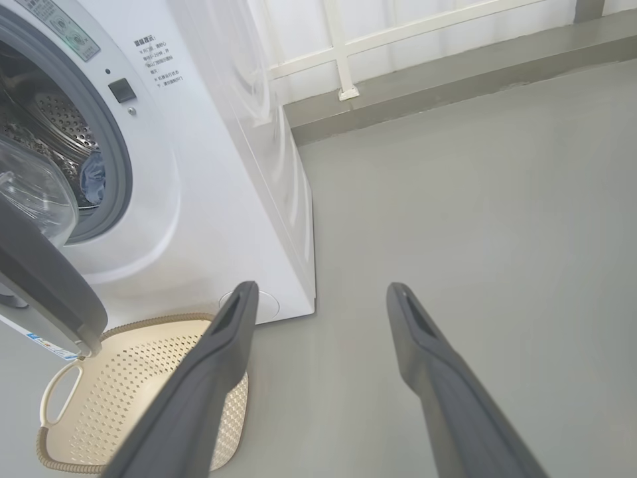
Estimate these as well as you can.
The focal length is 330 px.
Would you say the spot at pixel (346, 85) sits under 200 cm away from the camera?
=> yes
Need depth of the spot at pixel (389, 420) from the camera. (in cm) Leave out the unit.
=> 44.0
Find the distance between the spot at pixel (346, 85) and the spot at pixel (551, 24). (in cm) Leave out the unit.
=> 71.6
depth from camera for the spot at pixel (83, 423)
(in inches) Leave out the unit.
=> 19.3
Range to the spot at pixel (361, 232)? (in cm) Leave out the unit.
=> 71.9
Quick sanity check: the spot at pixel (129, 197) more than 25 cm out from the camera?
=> yes
